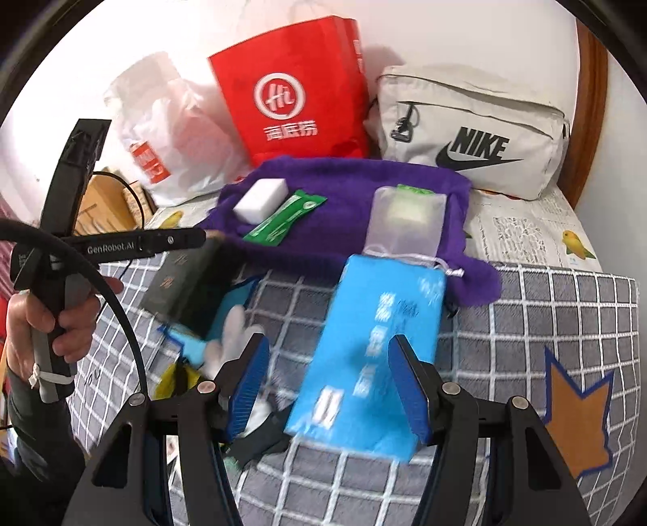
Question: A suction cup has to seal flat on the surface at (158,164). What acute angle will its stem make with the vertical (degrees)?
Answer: 87°.

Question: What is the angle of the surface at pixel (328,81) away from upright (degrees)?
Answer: 1°.

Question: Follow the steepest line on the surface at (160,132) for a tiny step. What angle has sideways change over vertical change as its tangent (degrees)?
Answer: 13°.

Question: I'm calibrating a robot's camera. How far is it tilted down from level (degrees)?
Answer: 49°.

